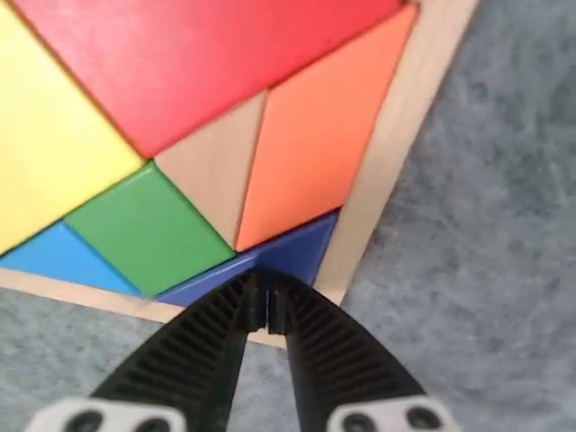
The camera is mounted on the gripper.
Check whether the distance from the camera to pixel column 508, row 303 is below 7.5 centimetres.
No.
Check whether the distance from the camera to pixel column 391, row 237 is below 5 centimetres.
No.
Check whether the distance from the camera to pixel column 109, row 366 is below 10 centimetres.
No.
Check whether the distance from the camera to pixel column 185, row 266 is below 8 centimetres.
No.
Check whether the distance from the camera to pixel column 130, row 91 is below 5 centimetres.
No.
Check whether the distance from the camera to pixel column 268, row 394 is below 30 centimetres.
Yes.
